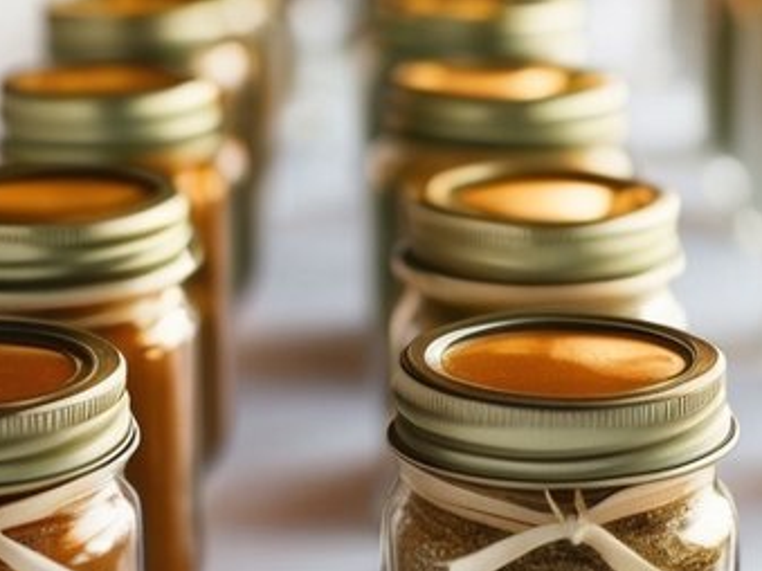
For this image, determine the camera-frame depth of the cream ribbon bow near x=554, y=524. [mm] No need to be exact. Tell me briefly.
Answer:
I'd estimate 910 millimetres.
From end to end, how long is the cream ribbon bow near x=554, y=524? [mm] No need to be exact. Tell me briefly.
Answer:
Maybe 60 millimetres.
